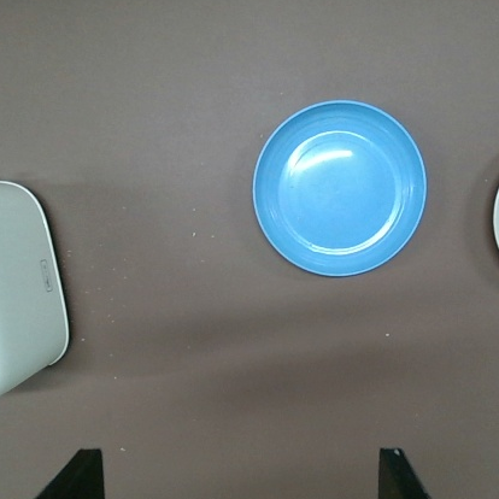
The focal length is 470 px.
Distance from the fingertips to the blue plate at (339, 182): 44 cm.
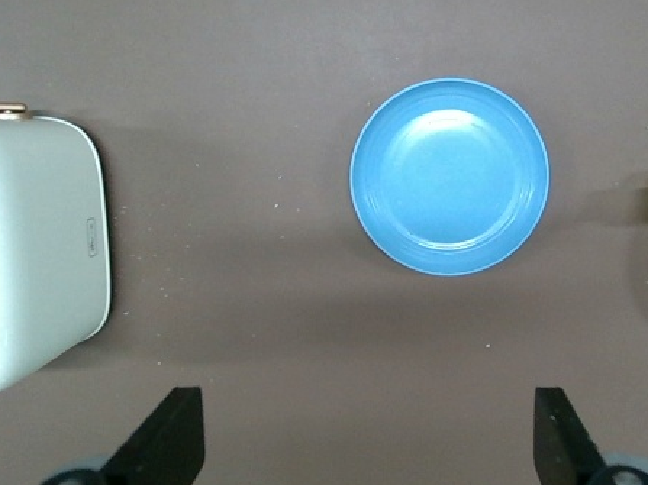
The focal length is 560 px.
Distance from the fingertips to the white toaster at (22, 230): 40 cm.
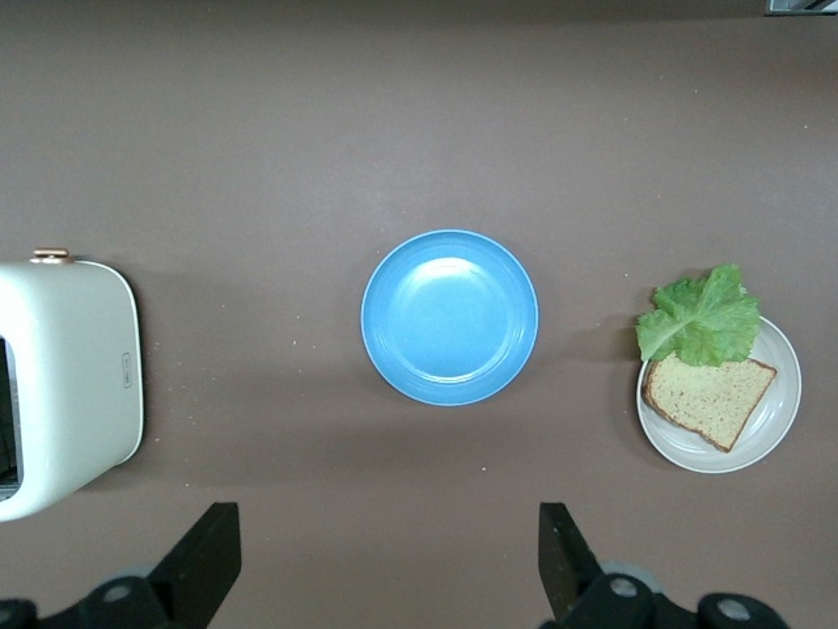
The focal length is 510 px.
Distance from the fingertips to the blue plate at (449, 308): 43 cm.
